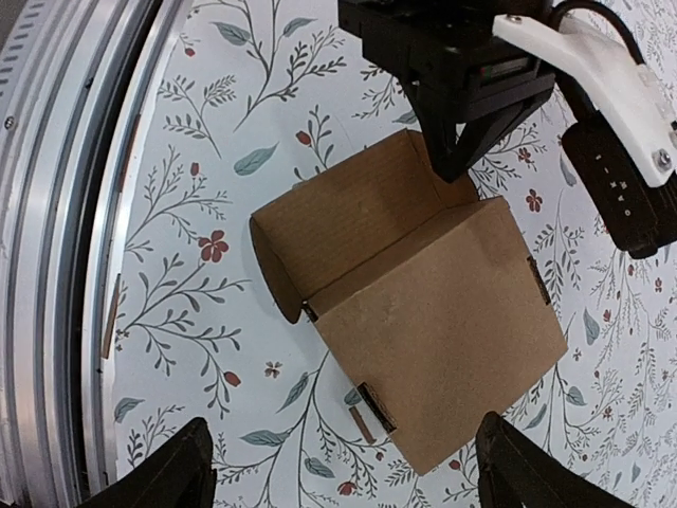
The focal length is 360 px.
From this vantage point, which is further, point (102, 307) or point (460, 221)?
point (102, 307)

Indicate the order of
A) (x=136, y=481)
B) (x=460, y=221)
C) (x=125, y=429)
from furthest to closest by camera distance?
(x=125, y=429) > (x=460, y=221) > (x=136, y=481)

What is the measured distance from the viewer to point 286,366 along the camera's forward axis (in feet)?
0.680

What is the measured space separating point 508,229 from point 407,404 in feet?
0.316

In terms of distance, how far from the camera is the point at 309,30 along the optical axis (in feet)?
0.731

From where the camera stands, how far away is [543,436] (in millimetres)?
237

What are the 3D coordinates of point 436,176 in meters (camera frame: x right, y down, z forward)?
(0.057, -0.045, 0.205)

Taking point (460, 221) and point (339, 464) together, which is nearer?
point (460, 221)

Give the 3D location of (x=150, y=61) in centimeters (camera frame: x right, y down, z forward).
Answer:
(-13.9, -13.9, 21.5)

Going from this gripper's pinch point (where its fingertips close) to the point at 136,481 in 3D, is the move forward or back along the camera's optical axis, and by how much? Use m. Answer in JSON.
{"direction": "back", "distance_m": 0.036}

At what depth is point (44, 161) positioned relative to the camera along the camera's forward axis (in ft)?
0.607

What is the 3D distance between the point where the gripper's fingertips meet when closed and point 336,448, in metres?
0.137

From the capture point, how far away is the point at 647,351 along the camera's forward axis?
0.266 metres

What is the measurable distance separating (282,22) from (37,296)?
0.833 ft

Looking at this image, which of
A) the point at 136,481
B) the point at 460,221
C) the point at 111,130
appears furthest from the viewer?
the point at 111,130

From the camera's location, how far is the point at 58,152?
0.187 metres

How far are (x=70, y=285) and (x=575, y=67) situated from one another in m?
0.284

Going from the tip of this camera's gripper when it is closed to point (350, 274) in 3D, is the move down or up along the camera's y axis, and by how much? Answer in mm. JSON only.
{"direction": "up", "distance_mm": 40}

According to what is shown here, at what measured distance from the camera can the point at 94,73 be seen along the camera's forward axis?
0.636ft

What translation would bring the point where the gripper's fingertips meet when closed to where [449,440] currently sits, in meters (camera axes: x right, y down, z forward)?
(0.052, 0.040, 0.062)

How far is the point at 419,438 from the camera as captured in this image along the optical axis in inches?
6.04

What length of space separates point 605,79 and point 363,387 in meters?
0.148

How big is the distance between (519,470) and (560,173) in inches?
10.20

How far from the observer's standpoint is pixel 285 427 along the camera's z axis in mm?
205

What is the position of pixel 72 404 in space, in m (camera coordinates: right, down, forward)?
(-0.188, 0.107, 0.190)

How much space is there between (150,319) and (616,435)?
1.373 feet

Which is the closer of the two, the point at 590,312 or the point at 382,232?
the point at 382,232
